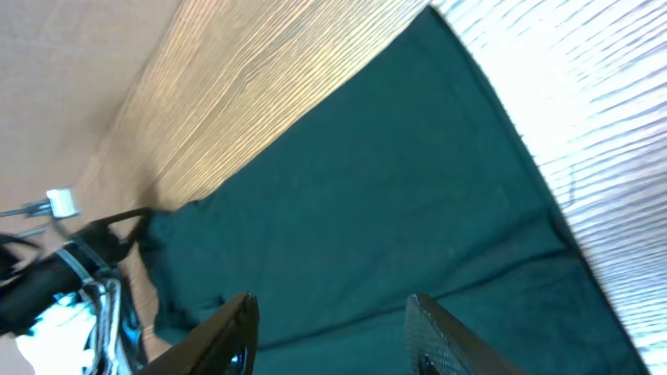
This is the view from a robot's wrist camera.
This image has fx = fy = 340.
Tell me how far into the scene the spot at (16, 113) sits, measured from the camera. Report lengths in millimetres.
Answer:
505 millimetres
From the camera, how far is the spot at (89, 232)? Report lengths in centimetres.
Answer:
44.5 centimetres
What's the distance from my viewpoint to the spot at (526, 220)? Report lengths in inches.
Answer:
10.0 inches
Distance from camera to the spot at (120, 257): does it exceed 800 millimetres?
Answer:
no
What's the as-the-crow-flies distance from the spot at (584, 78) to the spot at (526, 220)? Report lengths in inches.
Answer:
4.1 inches
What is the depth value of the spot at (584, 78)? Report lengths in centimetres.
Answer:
22.7 centimetres
